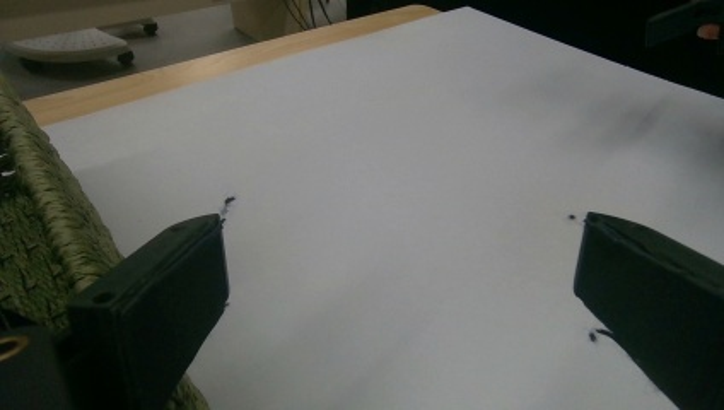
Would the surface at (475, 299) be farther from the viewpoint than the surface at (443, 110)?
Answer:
No.
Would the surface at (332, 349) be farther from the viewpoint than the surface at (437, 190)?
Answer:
No.
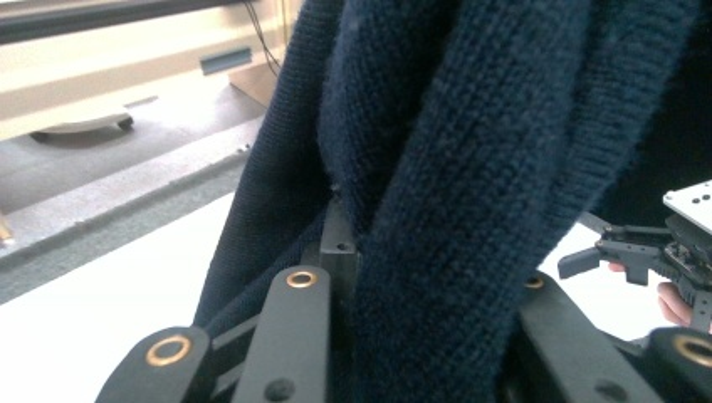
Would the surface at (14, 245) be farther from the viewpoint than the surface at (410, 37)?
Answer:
Yes.
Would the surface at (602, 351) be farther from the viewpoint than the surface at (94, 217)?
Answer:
No.
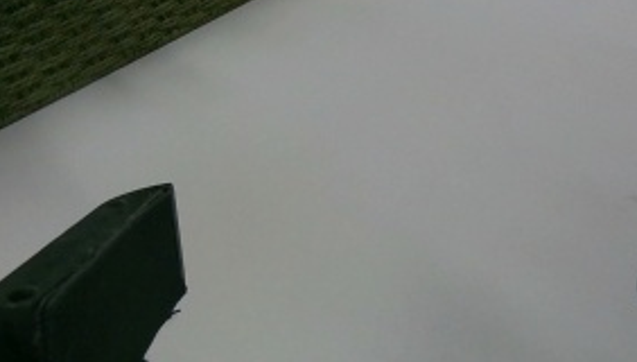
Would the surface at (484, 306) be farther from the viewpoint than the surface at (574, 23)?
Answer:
No.
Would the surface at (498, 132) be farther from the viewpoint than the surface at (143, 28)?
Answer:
No.
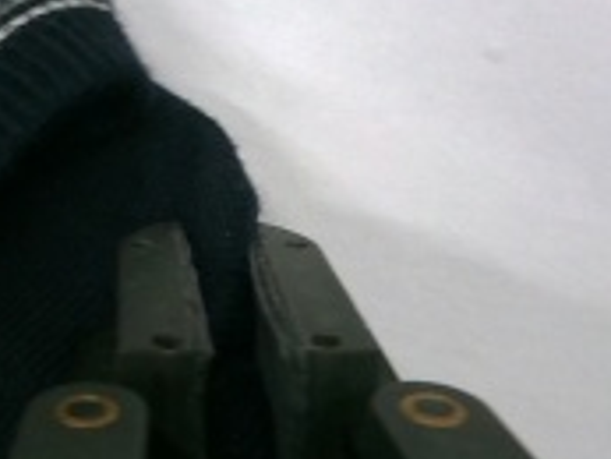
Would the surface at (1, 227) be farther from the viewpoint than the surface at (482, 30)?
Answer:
No.
